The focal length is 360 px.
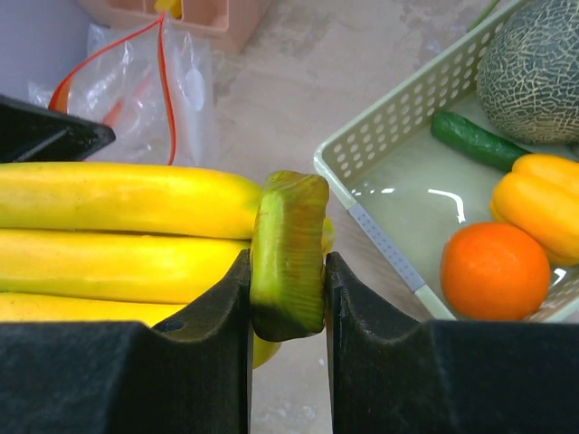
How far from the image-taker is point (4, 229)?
16.9 centimetres

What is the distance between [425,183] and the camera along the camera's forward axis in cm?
35.2

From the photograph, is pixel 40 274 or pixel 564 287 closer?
pixel 40 274

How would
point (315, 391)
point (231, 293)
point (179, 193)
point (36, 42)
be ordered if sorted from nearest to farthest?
point (231, 293) → point (179, 193) → point (315, 391) → point (36, 42)

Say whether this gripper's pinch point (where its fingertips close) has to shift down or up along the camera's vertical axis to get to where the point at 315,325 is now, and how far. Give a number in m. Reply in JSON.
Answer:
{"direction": "down", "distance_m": 0.019}

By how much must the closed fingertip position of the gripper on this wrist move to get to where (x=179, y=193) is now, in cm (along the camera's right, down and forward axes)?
(-5.1, -2.8, 1.1)

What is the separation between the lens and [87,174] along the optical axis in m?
0.165

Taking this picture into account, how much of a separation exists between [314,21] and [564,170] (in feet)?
1.173

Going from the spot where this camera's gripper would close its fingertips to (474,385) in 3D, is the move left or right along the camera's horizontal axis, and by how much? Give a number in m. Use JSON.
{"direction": "right", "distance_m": 0.017}

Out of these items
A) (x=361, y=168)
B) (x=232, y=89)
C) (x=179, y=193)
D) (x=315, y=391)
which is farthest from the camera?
(x=232, y=89)

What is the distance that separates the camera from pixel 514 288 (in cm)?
24.1

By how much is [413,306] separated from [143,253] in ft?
0.809

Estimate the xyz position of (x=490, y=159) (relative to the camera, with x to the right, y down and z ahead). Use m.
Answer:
(0.179, -0.057, 0.322)

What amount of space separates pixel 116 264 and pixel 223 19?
0.481m

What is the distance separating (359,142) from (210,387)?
296mm

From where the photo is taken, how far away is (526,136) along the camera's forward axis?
28.9 cm

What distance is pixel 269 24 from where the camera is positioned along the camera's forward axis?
49.3cm

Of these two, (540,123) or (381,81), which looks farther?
(381,81)

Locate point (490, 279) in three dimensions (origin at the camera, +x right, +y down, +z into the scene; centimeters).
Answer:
(13.7, 4.1, 24.6)

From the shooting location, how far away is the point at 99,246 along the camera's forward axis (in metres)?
0.166

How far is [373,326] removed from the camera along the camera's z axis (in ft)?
0.242

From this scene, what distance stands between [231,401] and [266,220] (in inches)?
2.46

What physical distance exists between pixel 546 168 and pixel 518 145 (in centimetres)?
6.7

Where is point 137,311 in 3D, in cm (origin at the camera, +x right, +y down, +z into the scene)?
(-7.2, 4.1, 16.1)

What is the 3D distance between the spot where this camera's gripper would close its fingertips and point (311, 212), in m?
0.033

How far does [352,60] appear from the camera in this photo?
43.2 cm

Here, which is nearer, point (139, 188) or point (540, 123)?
point (139, 188)
